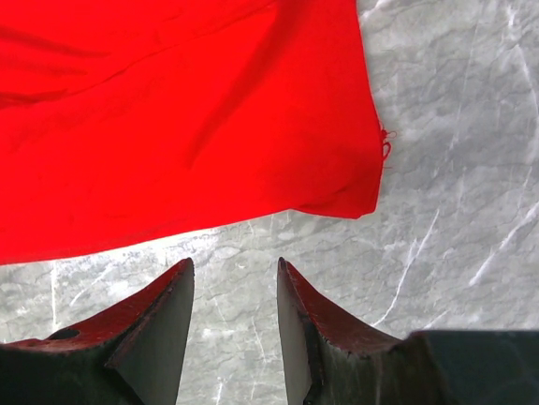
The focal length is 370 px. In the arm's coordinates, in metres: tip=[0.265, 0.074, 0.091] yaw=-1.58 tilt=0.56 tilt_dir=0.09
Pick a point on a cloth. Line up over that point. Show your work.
Cloth: pixel (111, 124)
Going straight down, the gripper lands at: (247, 211)
Offset right in the picture ≈ -0.079 m
Offset up in the picture ≈ 0.052 m
Picture right, in the arm's axes = (cos(yaw), sin(yaw)) = (cos(-1.58), sin(-1.58)) = (-0.009, -1.000)
Picture up, in the arm's axes = (-sin(yaw), cos(yaw)) = (1.000, -0.009)
Move = offset right × picture right + offset up × picture up = -0.079 × (-0.009, -1.000) + 0.052 × (1.000, -0.009) = (0.053, 0.079) m
Target = tip + move = (0.265, 0.074) + (0.053, 0.079) = (0.318, 0.153) m
Length of the move = √(0.053² + 0.079²) = 0.095 m
Lined up to begin with (within 0.02 m)? 0.095 ≥ 0.02, so no
